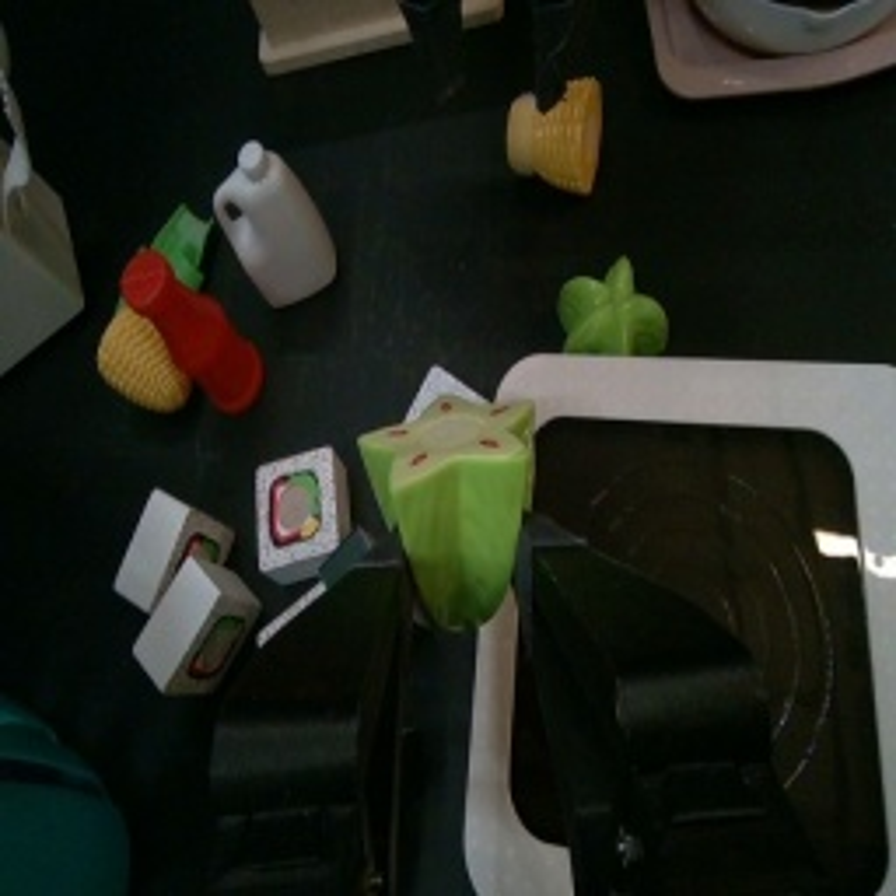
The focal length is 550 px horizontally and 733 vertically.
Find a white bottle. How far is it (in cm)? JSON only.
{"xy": [267, 218], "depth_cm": 23.2}
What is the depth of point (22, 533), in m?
0.272
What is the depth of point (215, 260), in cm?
28.8
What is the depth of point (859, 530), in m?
0.168
